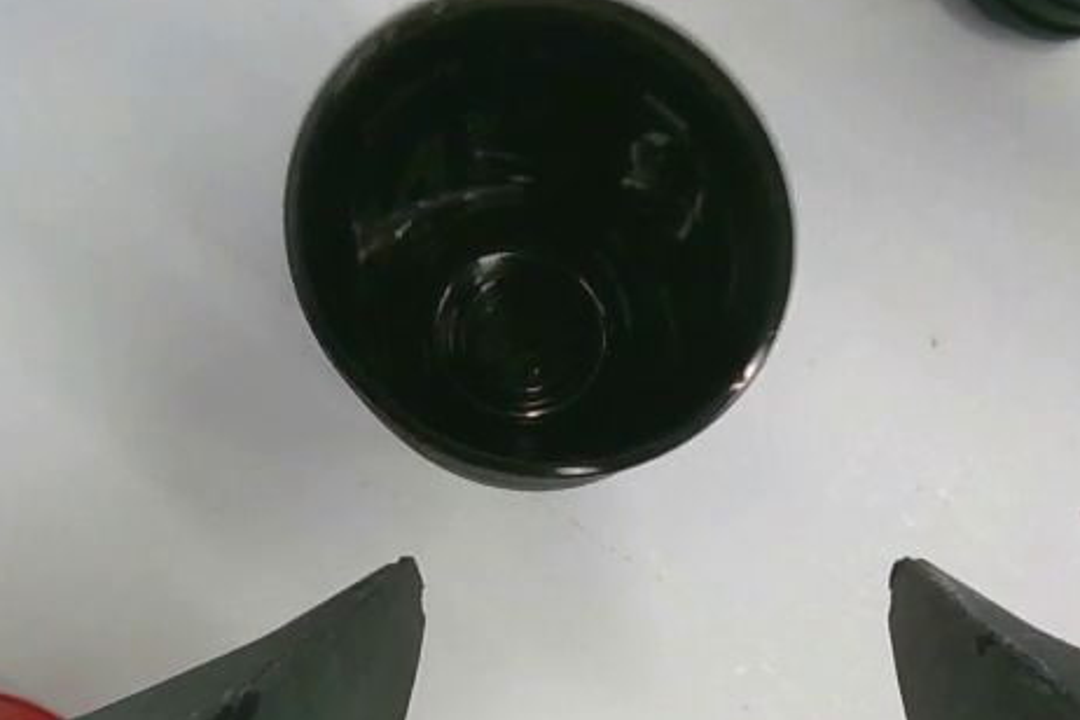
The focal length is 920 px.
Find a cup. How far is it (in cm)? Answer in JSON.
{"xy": [536, 232], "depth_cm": 24.0}
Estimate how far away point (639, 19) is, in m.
0.164
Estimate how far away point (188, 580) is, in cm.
27.6
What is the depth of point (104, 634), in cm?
27.1
